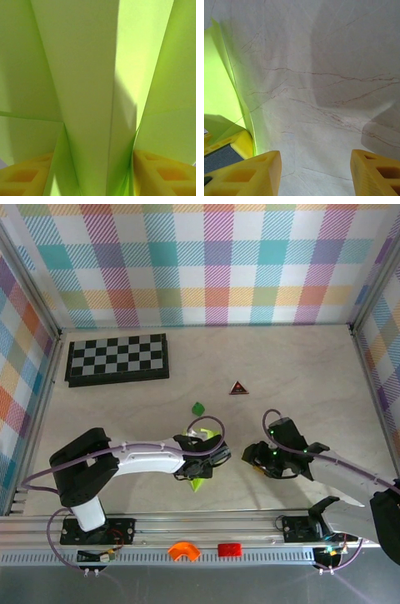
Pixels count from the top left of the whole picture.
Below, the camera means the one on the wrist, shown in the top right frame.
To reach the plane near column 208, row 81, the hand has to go left.
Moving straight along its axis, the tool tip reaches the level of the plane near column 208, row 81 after 9 cm.
